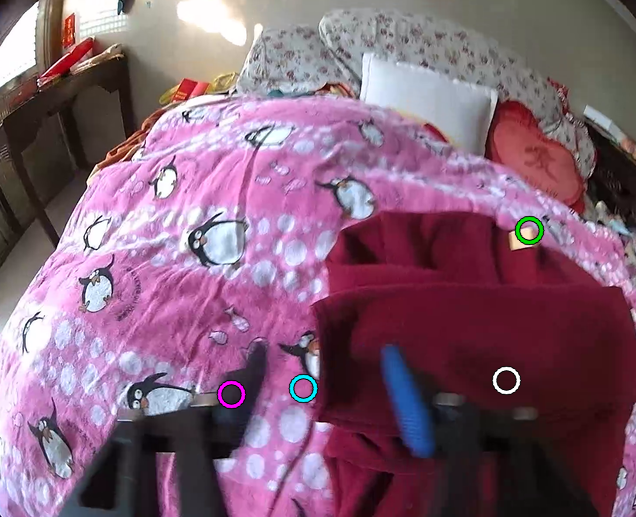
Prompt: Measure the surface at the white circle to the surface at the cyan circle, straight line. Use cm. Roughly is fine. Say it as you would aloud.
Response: fourteen centimetres

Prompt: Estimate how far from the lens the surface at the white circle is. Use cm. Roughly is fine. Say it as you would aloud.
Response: thirteen centimetres

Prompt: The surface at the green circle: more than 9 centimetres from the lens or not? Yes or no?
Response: yes

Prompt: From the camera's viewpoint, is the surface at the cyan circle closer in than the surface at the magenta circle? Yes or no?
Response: no

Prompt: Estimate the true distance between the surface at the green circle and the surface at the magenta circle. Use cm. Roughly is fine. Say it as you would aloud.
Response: twenty-six centimetres

